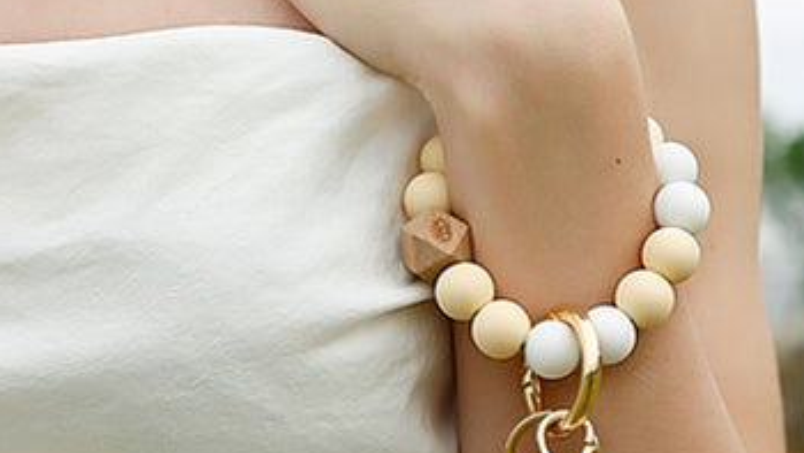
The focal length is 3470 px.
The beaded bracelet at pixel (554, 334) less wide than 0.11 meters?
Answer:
Yes.
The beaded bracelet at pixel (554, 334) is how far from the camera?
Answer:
About 0.915 meters.
